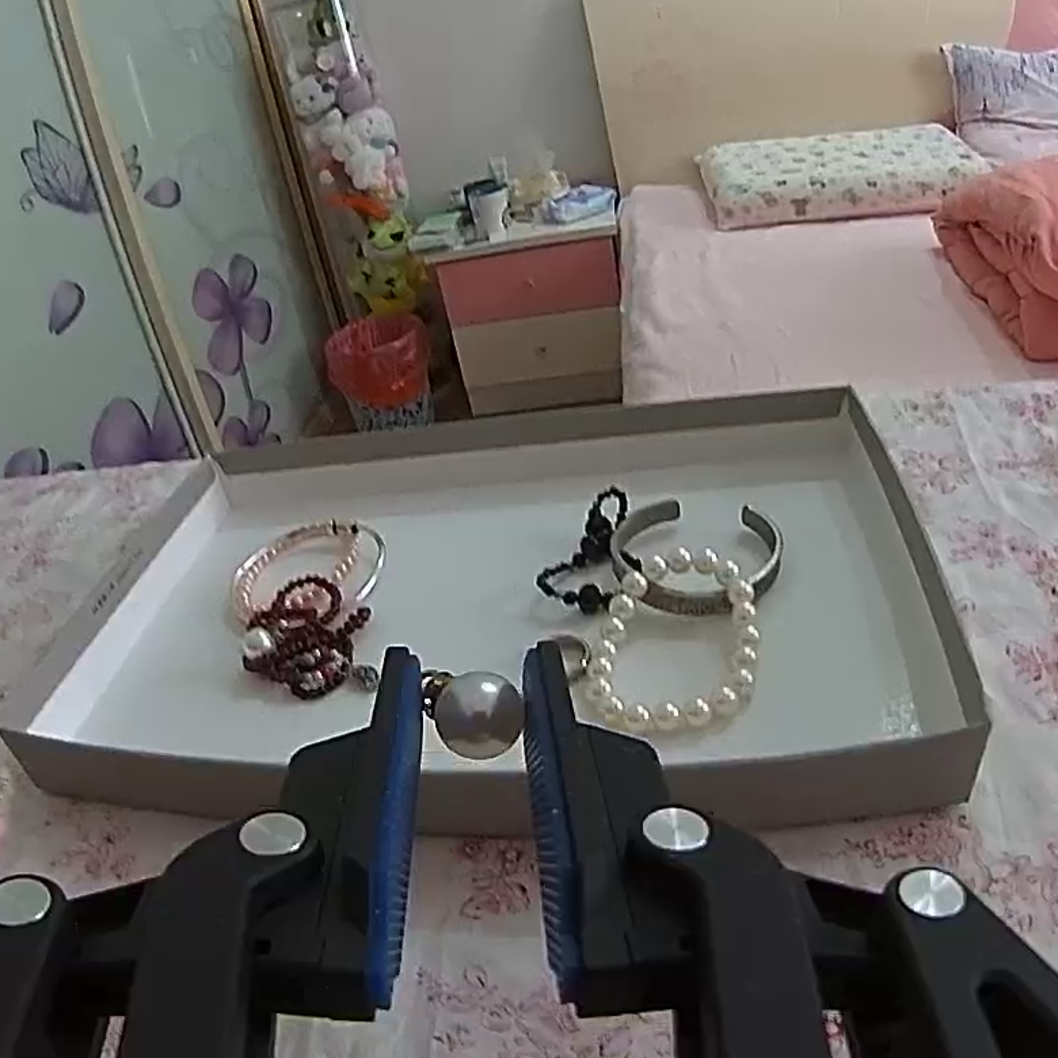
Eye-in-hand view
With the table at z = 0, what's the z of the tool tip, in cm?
Approx. 11.4 cm.
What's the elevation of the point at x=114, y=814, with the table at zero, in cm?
Approx. 0.0 cm.
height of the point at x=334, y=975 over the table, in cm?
Approx. 14.4 cm.
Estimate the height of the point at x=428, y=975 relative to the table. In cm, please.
Approx. 0.0 cm.
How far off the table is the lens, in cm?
Approx. 20.6 cm.
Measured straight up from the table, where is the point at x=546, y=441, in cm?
Approx. 2.1 cm.
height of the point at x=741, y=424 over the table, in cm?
Approx. 2.1 cm.
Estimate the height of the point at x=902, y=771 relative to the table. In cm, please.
Approx. 2.4 cm.
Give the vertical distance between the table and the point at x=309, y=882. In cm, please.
Approx. 14.2 cm.
